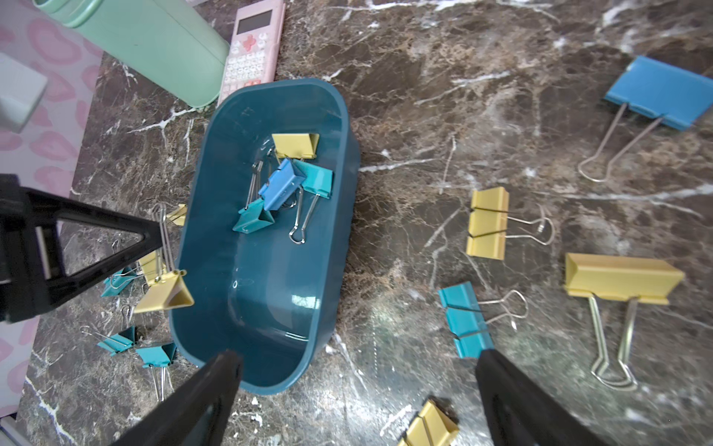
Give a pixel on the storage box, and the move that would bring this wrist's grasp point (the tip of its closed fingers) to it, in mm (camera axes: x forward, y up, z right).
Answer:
[270, 88], offset (140, 169, -78)

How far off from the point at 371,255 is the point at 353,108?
15.2 centimetres

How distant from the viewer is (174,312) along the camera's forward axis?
0.237 meters

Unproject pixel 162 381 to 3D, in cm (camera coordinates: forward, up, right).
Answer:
(32.1, -18.9, -24.5)

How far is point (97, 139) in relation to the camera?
47.9 cm

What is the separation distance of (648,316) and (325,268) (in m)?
0.219

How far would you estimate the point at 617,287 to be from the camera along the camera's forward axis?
0.164 m

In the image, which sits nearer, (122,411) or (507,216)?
(507,216)

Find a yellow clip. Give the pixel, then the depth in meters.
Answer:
(166, 297), 0.172 meters

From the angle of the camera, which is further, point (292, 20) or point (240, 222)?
point (292, 20)

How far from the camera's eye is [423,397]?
0.682 feet

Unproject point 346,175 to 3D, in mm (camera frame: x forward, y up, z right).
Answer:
(203, 37, -5)

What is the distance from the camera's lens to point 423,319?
0.217m

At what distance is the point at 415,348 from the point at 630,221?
0.179m

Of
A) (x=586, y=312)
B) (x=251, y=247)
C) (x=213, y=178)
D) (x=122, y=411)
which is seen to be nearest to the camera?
(x=586, y=312)

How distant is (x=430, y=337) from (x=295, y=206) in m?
0.182

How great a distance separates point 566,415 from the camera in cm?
6.4

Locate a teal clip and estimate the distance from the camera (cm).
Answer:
(464, 320), 19.2 cm

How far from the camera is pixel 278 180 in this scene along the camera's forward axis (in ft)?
0.860

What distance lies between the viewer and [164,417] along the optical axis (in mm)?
64
